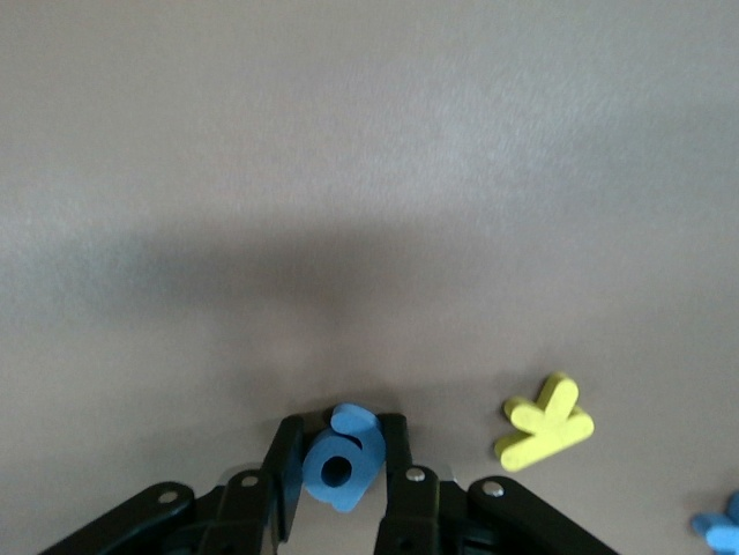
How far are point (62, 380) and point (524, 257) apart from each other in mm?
163

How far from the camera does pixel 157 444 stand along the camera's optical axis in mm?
156

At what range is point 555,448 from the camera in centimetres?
14.9

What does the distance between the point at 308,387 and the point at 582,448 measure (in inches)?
3.89

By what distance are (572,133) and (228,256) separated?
118 mm

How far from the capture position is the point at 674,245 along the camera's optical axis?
5.76 inches

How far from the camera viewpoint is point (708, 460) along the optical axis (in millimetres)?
157

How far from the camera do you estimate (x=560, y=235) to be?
0.146 metres

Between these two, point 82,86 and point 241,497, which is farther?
point 82,86

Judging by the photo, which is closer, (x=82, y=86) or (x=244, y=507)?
(x=244, y=507)

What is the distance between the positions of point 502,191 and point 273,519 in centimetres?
11.6

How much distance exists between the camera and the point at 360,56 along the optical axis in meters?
0.138

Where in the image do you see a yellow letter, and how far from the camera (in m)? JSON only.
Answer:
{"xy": [545, 422], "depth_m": 0.148}

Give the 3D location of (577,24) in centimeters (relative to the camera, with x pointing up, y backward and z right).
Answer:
(7.8, -13.6, 6.3)

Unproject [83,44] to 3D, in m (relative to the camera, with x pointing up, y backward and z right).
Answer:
(0.073, -0.137, -0.089)

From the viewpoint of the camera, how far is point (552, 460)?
0.158 m

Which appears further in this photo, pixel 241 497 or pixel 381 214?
pixel 381 214

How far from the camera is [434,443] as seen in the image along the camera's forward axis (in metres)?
0.156
